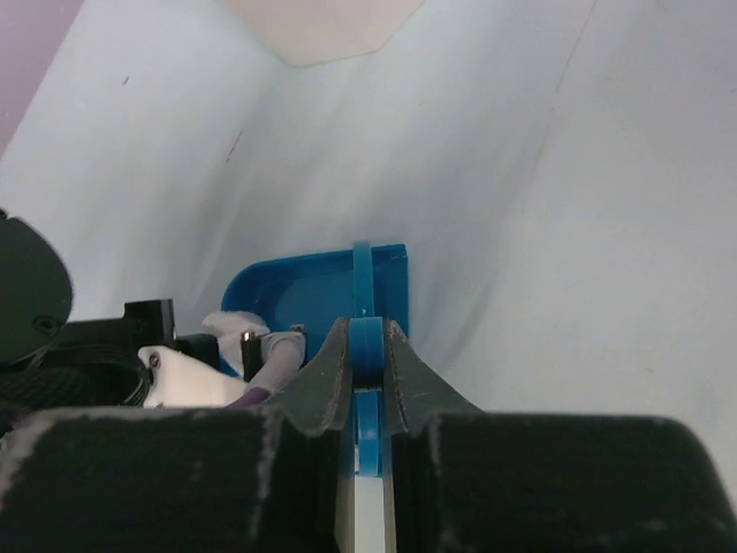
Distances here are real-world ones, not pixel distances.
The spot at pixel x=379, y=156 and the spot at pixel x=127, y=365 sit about 182 millimetres from each other.
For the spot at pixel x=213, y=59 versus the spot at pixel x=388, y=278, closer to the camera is the spot at pixel x=388, y=278.
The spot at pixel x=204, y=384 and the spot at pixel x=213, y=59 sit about 269 millimetres from each other.
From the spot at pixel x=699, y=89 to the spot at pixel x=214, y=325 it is 287 millimetres.
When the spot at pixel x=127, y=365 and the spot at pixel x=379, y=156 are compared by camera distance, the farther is the spot at pixel x=379, y=156.
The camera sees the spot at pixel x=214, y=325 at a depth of 262 millimetres.
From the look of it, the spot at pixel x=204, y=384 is 201 millimetres from the camera.
